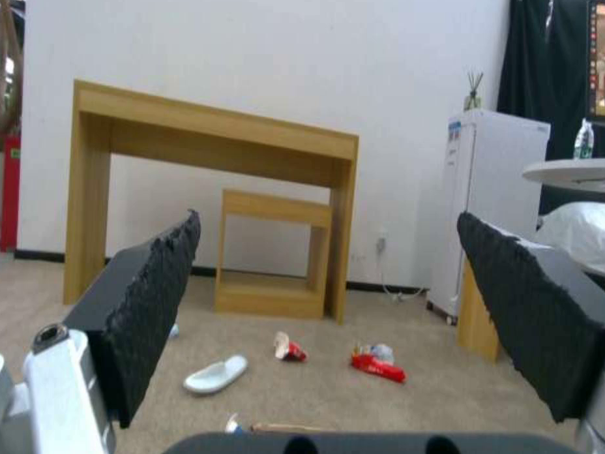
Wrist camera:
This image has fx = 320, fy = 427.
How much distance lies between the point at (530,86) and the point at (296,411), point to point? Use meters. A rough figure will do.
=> It comes to 2.73m.
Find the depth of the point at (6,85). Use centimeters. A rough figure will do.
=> It's 206cm away.
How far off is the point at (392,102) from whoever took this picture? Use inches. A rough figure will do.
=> 90in from the camera.
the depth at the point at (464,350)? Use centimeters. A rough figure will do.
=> 158cm from the camera.
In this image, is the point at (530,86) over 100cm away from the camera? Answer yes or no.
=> Yes.
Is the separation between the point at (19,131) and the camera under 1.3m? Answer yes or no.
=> No.
